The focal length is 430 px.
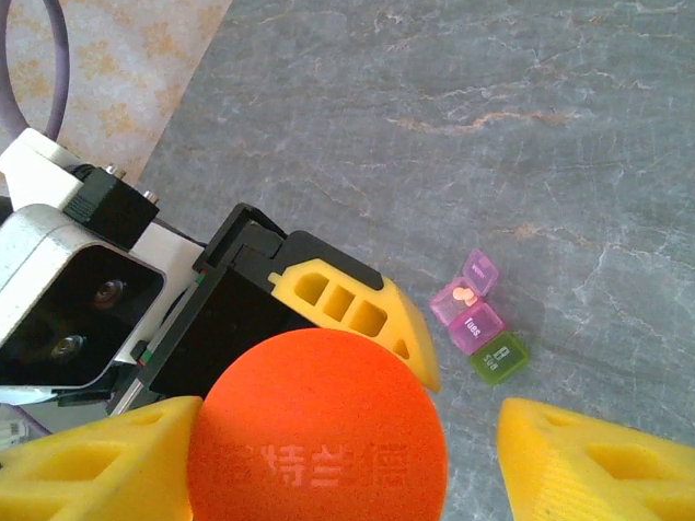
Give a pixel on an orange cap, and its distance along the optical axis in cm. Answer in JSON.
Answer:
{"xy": [315, 430], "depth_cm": 8.1}

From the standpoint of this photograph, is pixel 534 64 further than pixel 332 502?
Yes

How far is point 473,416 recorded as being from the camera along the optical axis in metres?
0.356

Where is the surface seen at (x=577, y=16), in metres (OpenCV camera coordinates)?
(0.198, -0.210, 0.361)

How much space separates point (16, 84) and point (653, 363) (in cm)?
77.9

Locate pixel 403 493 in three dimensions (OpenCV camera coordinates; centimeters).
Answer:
(1.0, 4.3, 7.8)

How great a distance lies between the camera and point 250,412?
0.083 meters

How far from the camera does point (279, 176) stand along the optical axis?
0.517 m

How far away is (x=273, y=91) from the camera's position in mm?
546

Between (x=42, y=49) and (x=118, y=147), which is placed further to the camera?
(x=118, y=147)

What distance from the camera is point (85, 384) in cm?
12.8

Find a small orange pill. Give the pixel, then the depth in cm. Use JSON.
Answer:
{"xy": [462, 294], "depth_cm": 36.5}

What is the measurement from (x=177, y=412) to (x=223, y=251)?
0.098 m

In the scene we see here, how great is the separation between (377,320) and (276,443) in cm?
7.2

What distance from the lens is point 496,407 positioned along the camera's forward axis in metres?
0.348

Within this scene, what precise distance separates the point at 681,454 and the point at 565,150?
0.334 m

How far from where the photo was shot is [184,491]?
0.268ft

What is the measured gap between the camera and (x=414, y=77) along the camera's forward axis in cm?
43.8

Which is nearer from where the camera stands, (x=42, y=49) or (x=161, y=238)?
(x=161, y=238)

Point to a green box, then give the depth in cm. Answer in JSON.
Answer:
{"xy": [498, 356], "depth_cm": 33.1}
